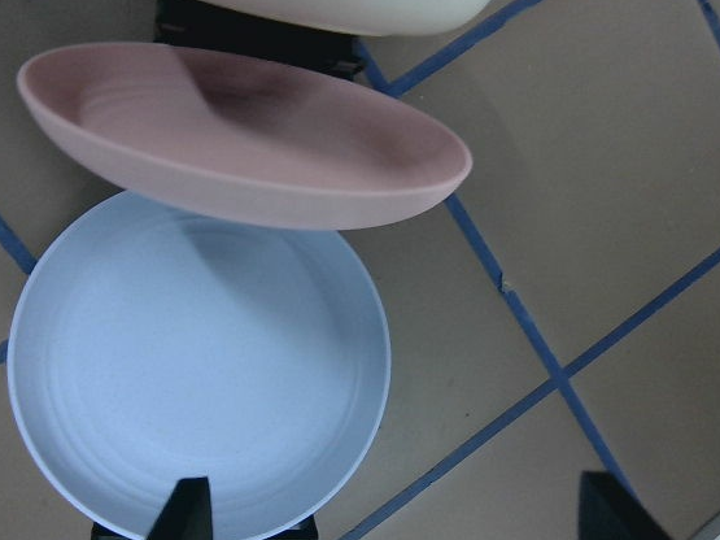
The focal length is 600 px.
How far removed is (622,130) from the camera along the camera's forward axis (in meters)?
0.437

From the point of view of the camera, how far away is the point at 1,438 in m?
0.351

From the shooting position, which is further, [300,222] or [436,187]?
[436,187]

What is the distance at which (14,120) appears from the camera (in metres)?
0.336

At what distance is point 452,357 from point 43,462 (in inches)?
10.18

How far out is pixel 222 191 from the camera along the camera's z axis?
18.9 cm

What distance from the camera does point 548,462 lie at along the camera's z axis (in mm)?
452

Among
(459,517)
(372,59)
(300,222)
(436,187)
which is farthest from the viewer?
(459,517)

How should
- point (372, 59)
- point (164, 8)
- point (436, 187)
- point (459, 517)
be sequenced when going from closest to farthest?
point (436, 187), point (164, 8), point (372, 59), point (459, 517)

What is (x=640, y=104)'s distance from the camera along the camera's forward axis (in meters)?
0.439

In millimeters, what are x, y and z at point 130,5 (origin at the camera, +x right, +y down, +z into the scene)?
(-132, -152, 343)

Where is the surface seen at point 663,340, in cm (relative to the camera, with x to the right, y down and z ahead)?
(23.2, 5.4, 46.6)

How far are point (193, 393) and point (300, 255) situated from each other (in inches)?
4.07

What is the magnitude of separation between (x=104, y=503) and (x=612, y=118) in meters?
0.407

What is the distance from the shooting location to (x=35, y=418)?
0.299 meters

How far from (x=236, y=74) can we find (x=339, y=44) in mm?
67

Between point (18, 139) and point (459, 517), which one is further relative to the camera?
point (459, 517)

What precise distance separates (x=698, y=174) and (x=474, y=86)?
192 mm

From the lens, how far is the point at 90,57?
0.898 ft

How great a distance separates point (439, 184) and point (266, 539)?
0.218 m

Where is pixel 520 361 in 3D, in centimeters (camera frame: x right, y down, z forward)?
(11.6, 6.6, 43.7)

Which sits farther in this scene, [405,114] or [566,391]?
[566,391]

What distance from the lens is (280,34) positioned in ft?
1.109
